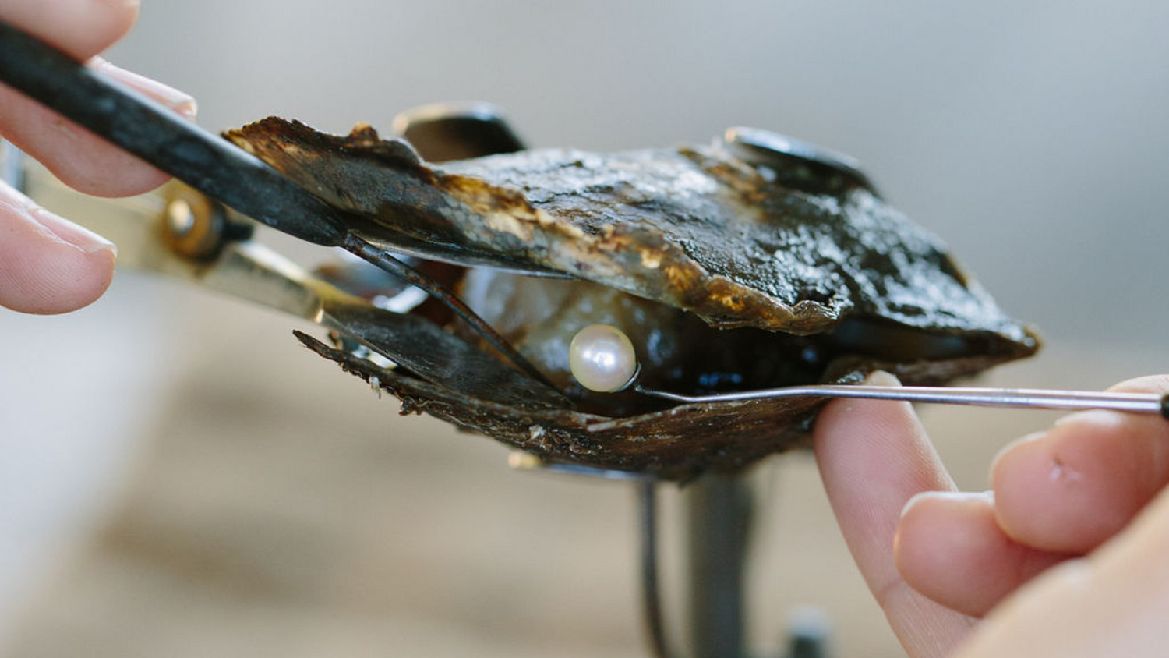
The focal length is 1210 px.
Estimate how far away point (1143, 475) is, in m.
0.118
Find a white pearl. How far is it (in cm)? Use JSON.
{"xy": [602, 358], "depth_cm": 12.9}
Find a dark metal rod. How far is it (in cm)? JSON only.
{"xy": [446, 299], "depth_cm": 13.1}
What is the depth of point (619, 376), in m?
0.130
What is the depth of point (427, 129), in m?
0.167
